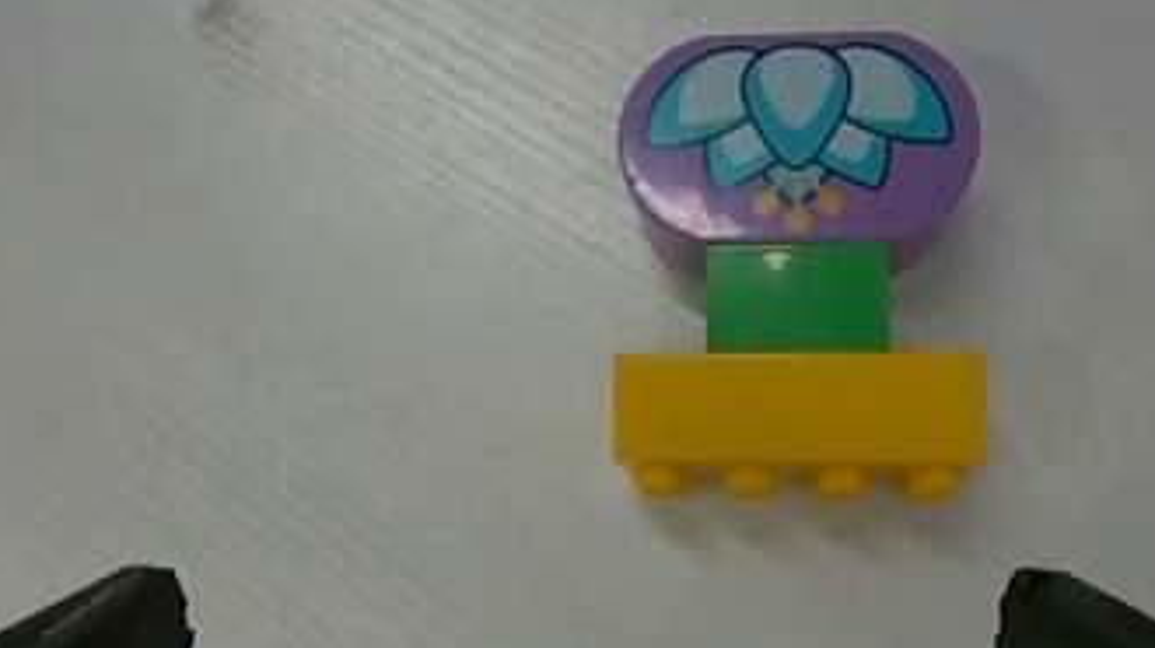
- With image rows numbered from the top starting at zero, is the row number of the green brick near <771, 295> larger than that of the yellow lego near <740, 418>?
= no
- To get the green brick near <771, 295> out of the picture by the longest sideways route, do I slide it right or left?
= left
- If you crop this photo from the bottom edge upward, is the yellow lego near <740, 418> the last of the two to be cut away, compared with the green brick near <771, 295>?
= no
